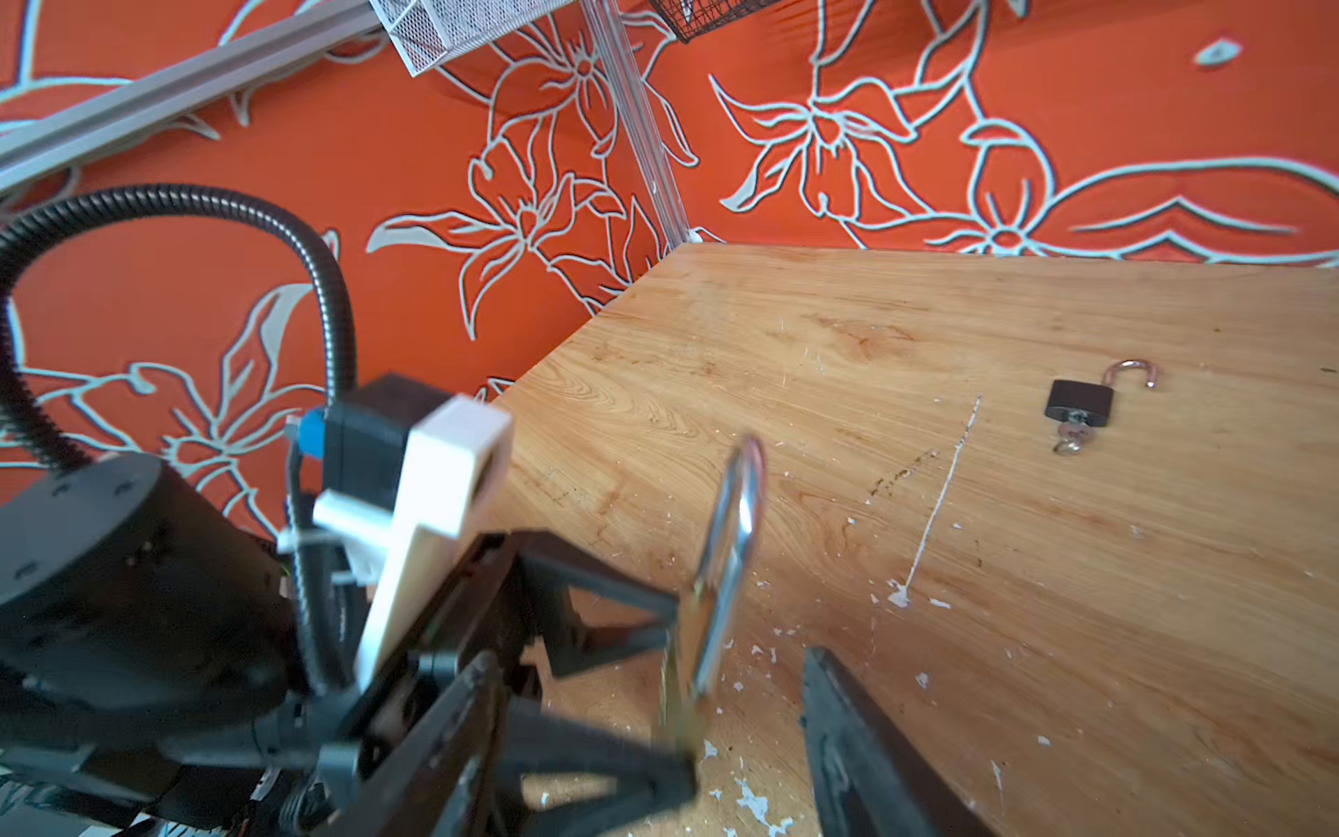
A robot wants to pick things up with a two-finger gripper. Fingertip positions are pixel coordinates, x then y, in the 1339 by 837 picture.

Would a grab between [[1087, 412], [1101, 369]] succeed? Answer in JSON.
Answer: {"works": false, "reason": "finger_hits_object"}

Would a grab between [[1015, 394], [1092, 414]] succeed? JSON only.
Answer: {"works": false, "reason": "finger_hits_object"}

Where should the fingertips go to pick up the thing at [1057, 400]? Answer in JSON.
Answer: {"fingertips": [[1025, 402], [1133, 414]]}

